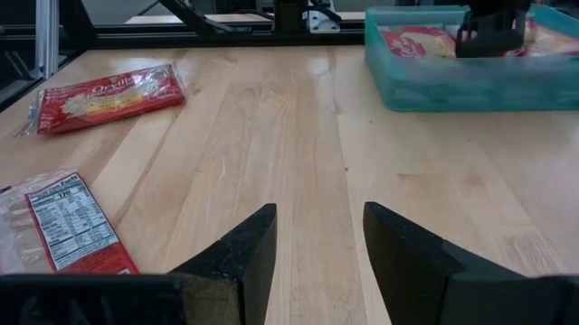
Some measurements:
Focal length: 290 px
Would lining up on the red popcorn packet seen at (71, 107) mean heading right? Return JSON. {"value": false}
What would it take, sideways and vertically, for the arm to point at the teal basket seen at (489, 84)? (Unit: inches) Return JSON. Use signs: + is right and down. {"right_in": 7.8, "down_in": -1.1}
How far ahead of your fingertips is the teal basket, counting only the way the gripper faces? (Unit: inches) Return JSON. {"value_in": 8.6}
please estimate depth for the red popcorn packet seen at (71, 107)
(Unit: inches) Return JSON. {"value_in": 13.4}
